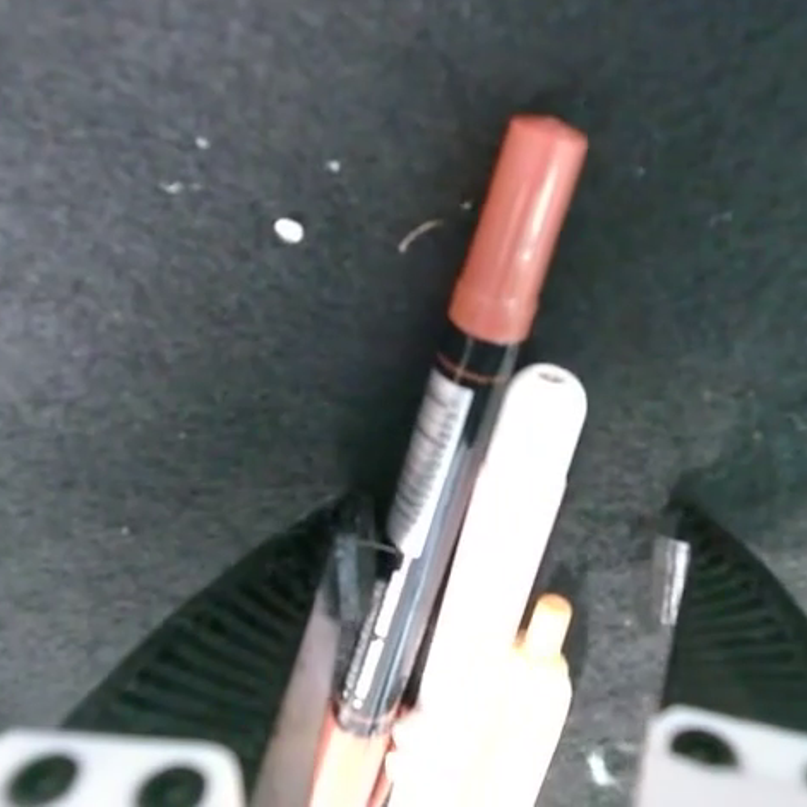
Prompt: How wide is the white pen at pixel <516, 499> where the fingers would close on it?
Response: 1.4 centimeters

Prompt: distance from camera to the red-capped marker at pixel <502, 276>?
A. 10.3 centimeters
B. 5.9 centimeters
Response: A

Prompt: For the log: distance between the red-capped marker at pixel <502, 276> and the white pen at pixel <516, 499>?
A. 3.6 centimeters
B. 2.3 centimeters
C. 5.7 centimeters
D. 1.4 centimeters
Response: A

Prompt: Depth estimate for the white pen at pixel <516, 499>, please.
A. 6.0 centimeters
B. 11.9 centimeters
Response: B

